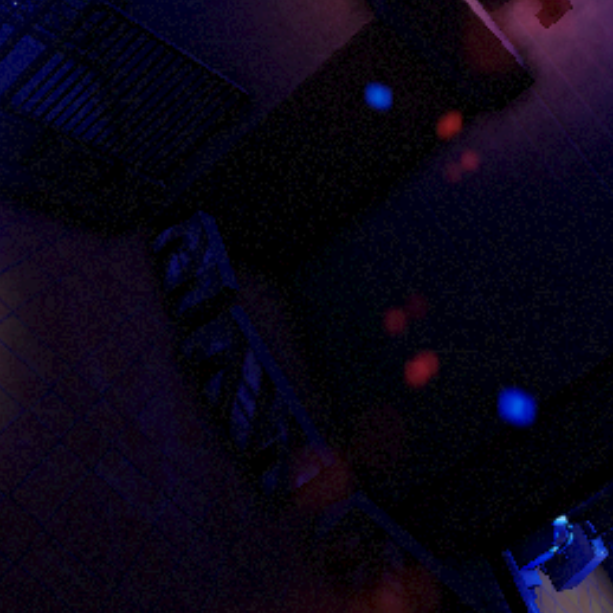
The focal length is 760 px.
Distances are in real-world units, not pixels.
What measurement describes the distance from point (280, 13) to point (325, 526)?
7362mm

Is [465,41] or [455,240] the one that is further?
[455,240]

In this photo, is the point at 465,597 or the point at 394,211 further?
the point at 394,211

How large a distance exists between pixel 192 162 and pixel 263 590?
6093 mm

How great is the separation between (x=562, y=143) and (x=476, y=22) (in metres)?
2.32

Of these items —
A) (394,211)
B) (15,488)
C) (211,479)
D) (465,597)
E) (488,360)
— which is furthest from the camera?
(394,211)

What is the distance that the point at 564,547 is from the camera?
13871 millimetres

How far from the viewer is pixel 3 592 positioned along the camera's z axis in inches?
280

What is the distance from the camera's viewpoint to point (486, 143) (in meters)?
11.9

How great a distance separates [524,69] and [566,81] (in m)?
0.70

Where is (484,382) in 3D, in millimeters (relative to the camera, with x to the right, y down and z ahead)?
(2681, 1086, 11053)

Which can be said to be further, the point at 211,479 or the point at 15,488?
the point at 211,479

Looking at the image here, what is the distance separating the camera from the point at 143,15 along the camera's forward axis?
1369 centimetres

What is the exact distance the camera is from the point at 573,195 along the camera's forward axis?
10.7 meters

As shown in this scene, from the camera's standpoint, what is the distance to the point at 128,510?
8538mm

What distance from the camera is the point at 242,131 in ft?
36.7

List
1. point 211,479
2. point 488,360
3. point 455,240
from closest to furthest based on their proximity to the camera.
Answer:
point 211,479, point 488,360, point 455,240

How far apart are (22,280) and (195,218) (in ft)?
9.23

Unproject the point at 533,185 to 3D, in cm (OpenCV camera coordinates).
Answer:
(356, -189, 1120)

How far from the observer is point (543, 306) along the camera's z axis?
10675 millimetres

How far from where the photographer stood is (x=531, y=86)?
11617 millimetres

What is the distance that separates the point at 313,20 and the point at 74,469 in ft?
22.0

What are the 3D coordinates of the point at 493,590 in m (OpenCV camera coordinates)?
(3.15, 4.59, 12.56)
